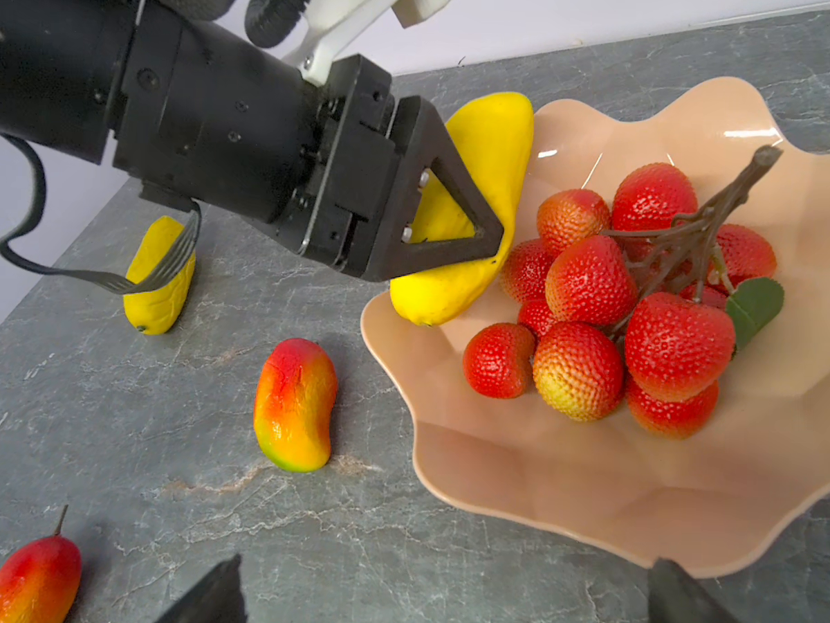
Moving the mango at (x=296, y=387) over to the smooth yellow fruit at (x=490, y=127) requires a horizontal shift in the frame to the right.
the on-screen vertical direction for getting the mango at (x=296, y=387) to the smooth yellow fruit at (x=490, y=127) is up
